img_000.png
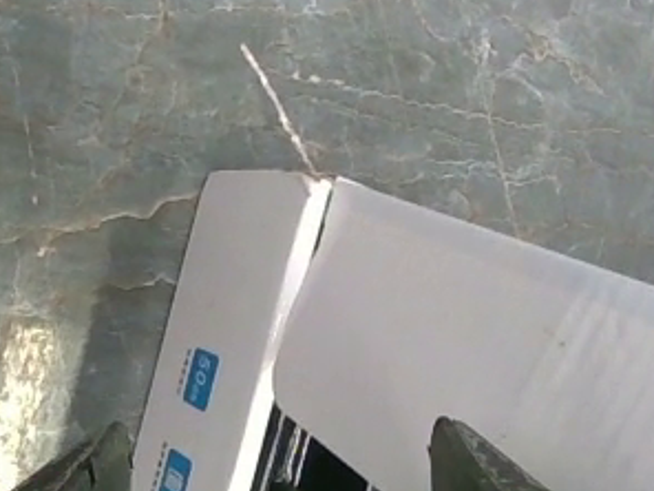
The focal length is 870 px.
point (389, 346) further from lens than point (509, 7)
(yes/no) No.
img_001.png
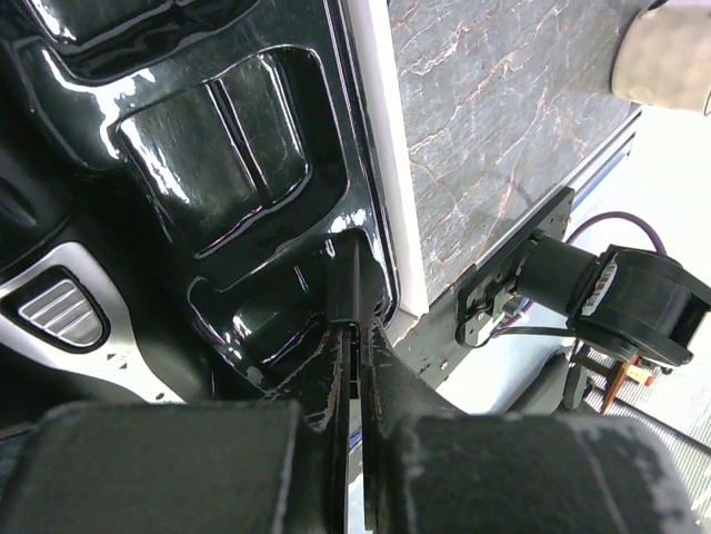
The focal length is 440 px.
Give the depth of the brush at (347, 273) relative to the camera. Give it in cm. Roughly 13.7 centimeters.
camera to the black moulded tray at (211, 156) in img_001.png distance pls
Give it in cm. About 10.9 centimeters from the camera.
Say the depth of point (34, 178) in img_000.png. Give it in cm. Roughly 23.4 centimeters.
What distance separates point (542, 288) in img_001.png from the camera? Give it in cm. I'd say 39.3 centimeters.
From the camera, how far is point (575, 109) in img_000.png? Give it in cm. Roughly 35.9 centimeters from the viewpoint.
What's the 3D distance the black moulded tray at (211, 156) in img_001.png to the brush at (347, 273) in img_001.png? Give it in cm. It comes to 5.2 centimeters.
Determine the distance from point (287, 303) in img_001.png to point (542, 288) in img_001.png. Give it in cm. It's about 30.6 centimeters.
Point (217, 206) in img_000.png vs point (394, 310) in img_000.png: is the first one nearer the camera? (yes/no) No.
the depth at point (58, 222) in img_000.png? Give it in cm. Maybe 23.9 centimeters.
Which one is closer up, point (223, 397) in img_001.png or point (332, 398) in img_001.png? The closer one is point (332, 398) in img_001.png.
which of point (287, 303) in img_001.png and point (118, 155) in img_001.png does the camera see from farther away Point (287, 303) in img_001.png is the more distant one.
